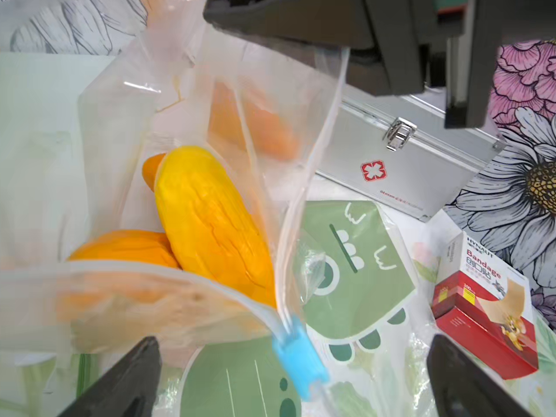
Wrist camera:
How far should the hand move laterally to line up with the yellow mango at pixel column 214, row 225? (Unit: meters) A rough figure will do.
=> 0.05m to the left
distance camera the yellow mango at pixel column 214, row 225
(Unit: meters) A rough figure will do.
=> approx. 0.18m
